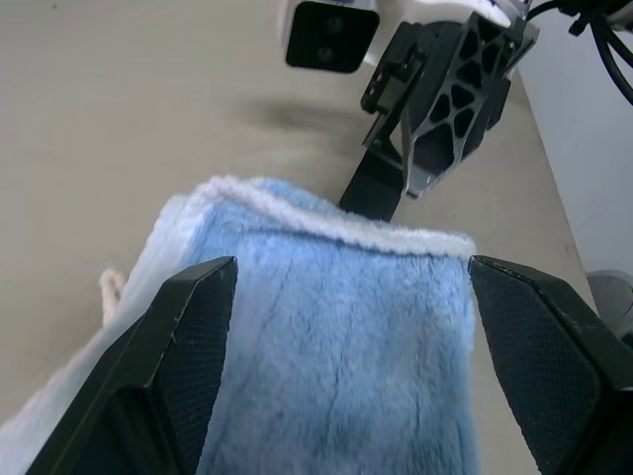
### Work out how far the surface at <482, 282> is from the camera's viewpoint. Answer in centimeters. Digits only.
9.7

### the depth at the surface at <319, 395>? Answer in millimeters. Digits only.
107

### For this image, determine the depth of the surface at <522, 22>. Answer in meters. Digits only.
0.159

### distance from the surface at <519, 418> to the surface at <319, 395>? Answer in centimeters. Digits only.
5.0

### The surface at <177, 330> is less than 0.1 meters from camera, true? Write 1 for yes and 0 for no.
1

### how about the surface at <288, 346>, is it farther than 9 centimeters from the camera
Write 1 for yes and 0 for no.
1

